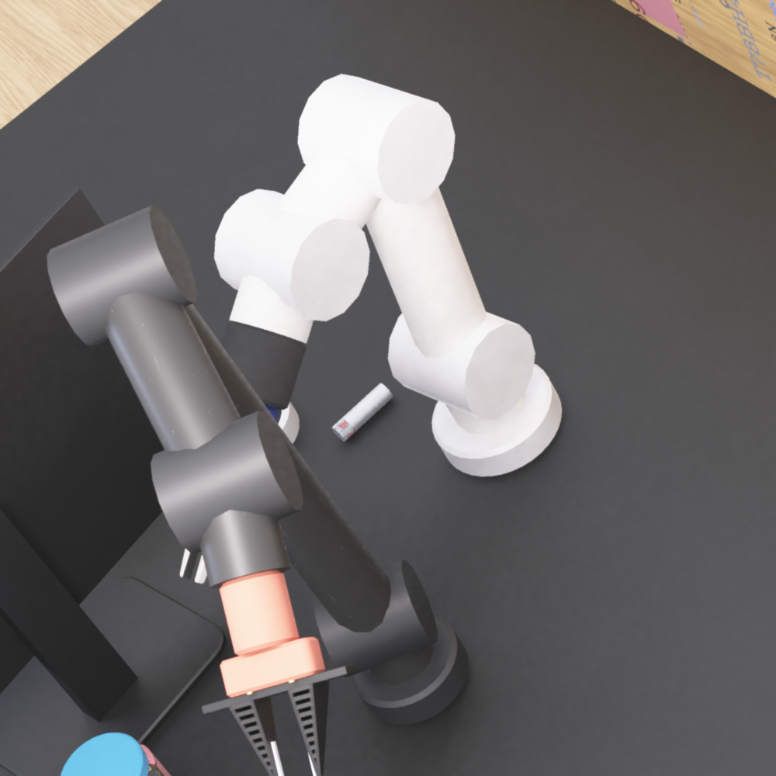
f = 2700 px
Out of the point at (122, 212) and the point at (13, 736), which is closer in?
point at (13, 736)
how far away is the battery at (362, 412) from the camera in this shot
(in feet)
8.5
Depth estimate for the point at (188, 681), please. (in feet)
8.1
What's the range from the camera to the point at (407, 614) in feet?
7.5
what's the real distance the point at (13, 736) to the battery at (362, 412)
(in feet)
1.5
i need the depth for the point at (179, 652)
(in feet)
8.2
